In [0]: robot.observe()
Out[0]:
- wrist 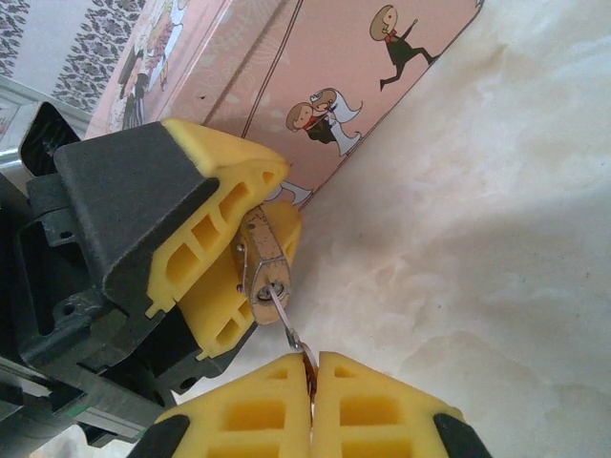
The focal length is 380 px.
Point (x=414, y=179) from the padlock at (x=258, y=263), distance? ~79 millimeters
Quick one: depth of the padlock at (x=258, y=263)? ~108 millimeters
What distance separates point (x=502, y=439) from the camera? ~104 millimeters
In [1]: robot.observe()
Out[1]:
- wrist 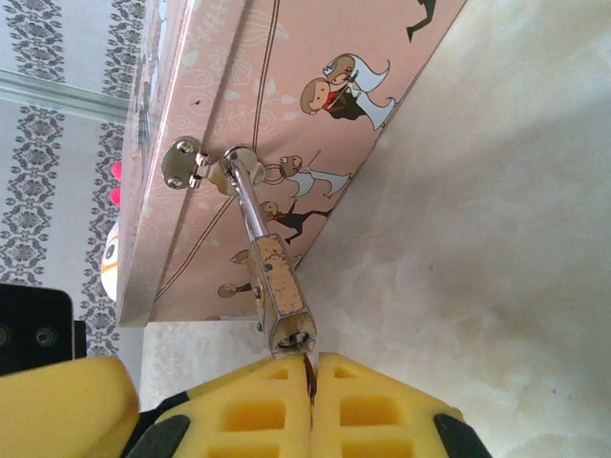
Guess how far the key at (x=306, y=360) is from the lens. ~86 millimeters
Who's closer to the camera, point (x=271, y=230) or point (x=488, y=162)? Point (x=488, y=162)
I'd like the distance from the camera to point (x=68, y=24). ~562 millimeters
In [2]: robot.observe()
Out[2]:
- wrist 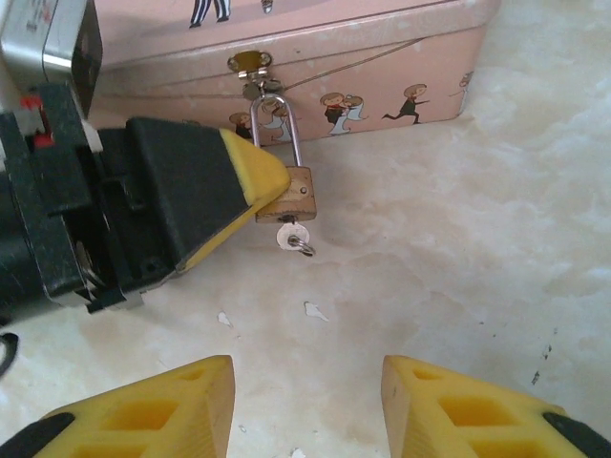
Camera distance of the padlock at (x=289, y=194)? ~182 millimeters
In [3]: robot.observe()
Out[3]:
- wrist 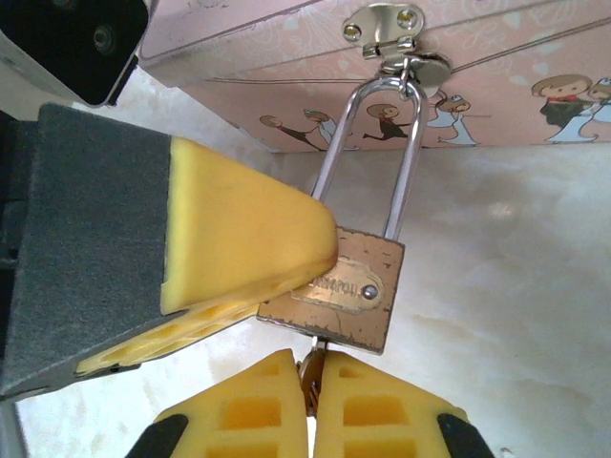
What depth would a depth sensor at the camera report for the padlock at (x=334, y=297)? ~83 millimeters
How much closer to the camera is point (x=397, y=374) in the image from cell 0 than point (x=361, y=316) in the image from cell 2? 71 millimeters
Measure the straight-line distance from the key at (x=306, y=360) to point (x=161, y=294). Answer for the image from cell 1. ~133 millimeters
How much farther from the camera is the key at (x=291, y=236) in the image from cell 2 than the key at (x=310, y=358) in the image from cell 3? 98 millimeters
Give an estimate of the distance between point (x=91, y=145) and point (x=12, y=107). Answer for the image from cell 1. ~139 millimeters
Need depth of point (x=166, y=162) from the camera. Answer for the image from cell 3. ~74 millimeters
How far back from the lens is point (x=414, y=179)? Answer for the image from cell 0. ~152 millimeters
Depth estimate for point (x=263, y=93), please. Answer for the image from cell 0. ~145 millimeters
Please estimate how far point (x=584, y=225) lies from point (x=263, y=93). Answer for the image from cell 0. ~116 millimeters
